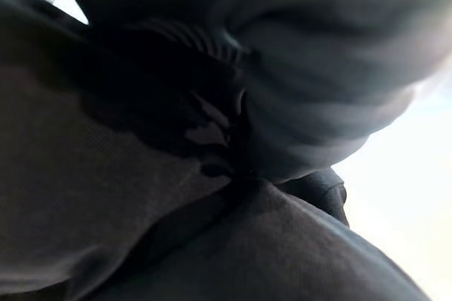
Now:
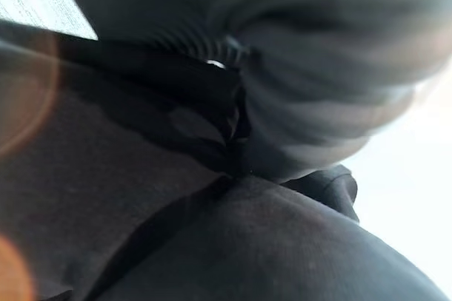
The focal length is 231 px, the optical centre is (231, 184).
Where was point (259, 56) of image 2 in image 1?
on the gripper
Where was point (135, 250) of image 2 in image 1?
moved
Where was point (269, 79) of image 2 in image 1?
on the gripper
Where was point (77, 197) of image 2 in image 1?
moved
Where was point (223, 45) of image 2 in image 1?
on the gripper
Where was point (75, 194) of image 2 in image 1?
moved
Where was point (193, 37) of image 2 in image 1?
on the gripper
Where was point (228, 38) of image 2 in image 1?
on the gripper
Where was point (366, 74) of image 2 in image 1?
on the gripper
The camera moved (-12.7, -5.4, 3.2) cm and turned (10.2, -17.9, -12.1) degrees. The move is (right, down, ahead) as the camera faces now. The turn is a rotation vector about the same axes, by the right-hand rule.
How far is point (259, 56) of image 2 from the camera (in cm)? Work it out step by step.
Same point in image 1: it moves with the camera, so can't triangulate
Estimated depth ≈ 6.1 cm
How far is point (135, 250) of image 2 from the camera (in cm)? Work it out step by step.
Same point in image 1: it moved, so can't triangulate
Estimated depth ≈ 7.7 cm
